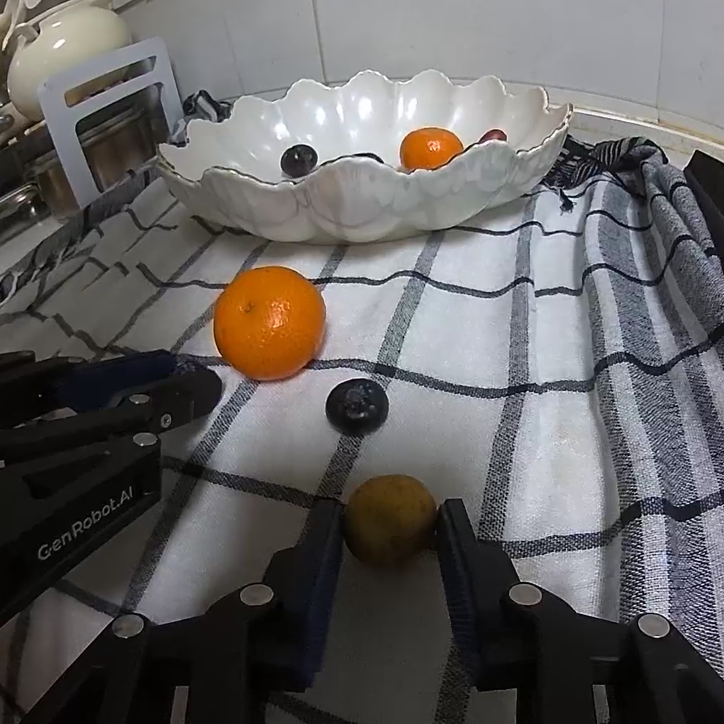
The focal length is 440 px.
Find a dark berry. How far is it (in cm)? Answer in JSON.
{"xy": [357, 407], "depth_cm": 15.1}
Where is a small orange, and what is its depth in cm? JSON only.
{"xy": [270, 311], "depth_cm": 15.6}
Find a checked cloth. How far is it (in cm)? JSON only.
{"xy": [574, 371], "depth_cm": 16.6}
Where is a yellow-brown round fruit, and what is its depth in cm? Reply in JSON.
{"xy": [388, 515], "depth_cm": 11.2}
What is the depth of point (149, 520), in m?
0.14
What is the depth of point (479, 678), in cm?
6.5
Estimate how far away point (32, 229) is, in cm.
40.7
